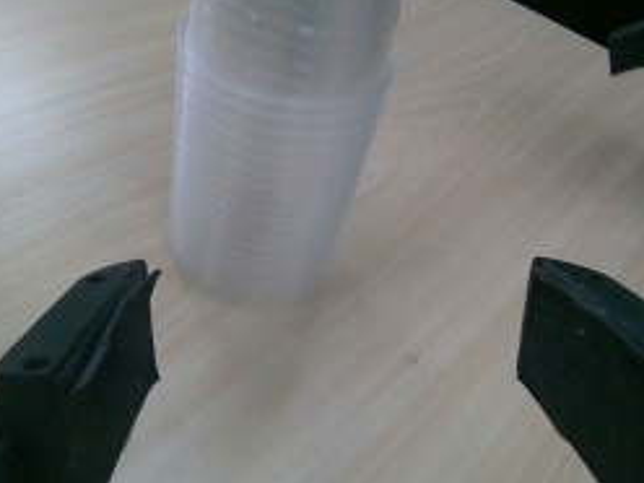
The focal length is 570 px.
The spot at pixel (471,24) sits 47.3 cm from the camera.
In this photo, of the spot at pixel (471,297) and the spot at pixel (196,297), the one closer to the camera is the spot at pixel (196,297).
The distance separating the spot at pixel (196,297) and the spot at pixel (237,354) is roughly 3.1 cm.
The spot at pixel (471,276) lies at roughly 27.0 cm from the camera.
